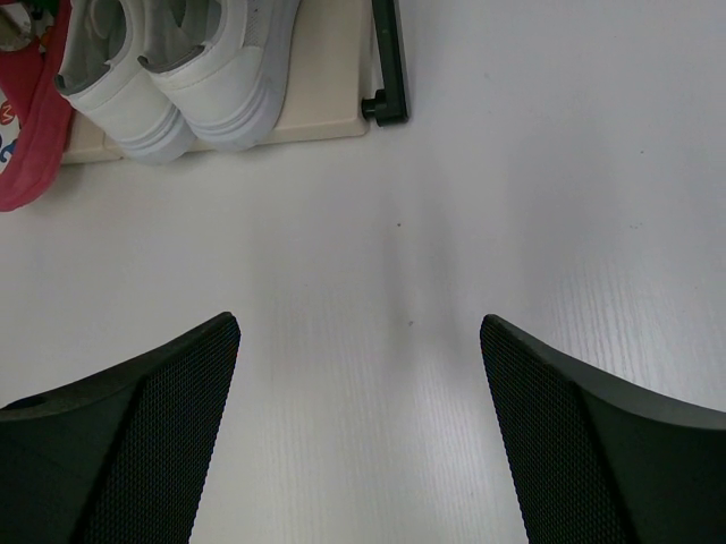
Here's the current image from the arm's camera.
The direct distance between the white shoes @ [183, 68] and pixel [305, 472] works out to 10.8 inches.
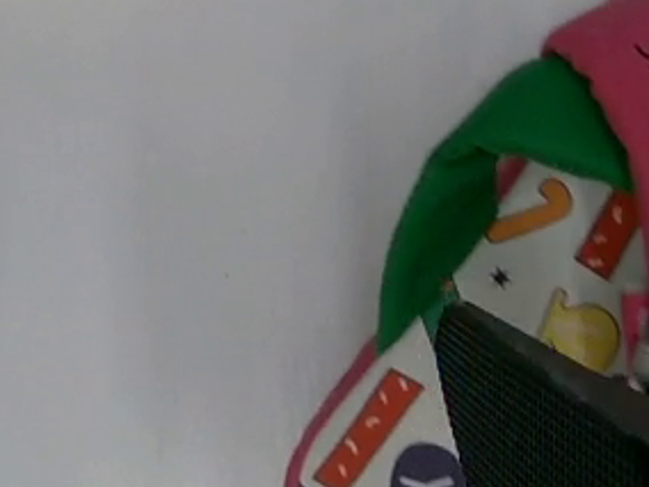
The direct distance between pixel [138, 392] and pixel [558, 273] works out to 6.7 inches.
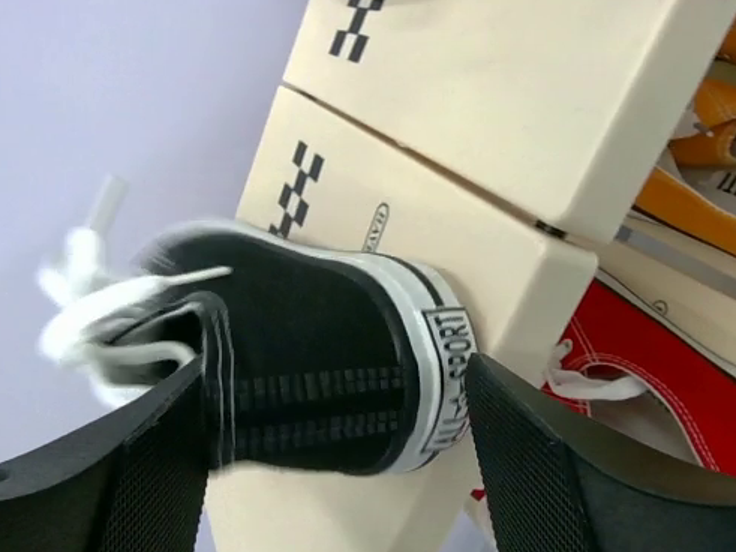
The direct distance between the shoe shelf @ [535, 68] and the checkered strip @ [296, 191] works out to 6.4 inches.
